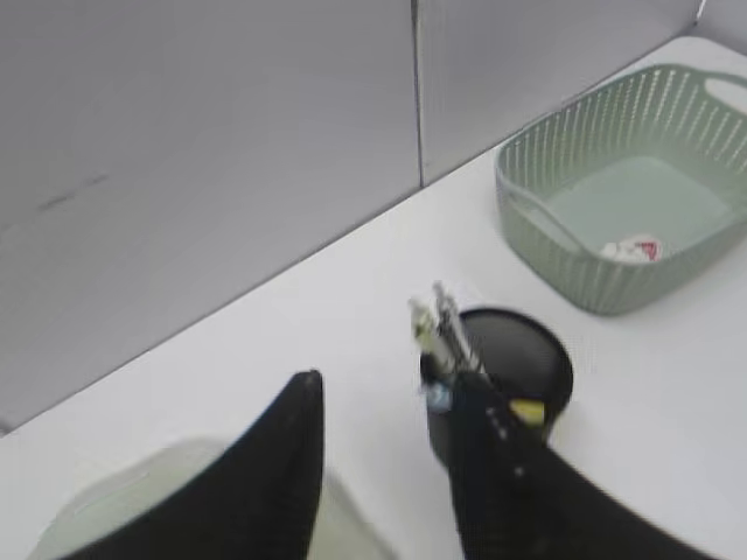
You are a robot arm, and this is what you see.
I'm aiming for the waste paper at (630, 247): left or right from here? Right.
Please say whether the pen holder at (515, 361) lies to the right of the robot's hand. Yes.
How far forward of the tool tip is the pen holder at (515, 361), along the tool axis (cm)? ~19.1 cm.
depth from camera for the waste paper at (630, 247)
[cm] ~44.2 cm.
